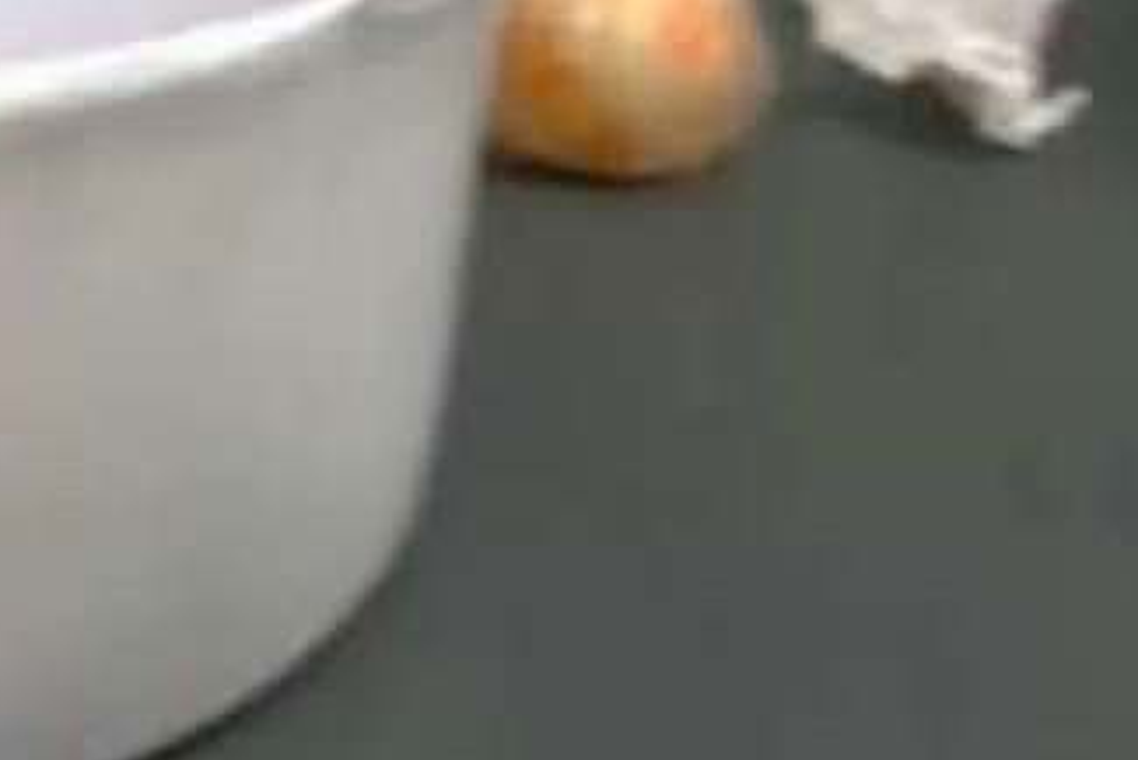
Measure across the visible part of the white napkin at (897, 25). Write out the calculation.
Physical size ≈ 6.6 cm
Edge pixels: (813, 24), (1051, 28)
Size in pixels = √((1051 - 813)² + (28 - 24)²) = 238 px
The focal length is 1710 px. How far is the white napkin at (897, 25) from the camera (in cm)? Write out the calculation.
Distance = focal length × physical size / size in pixels = 1710 × 6.6 / 238 = 47.4 cm
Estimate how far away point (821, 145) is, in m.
0.45
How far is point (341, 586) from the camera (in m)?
0.27
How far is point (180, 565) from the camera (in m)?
0.24
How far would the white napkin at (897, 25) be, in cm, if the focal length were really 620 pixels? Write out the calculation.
Distance = focal length × physical size / size in pixels = 620 × 6.6 / 238 = 17.2 cm
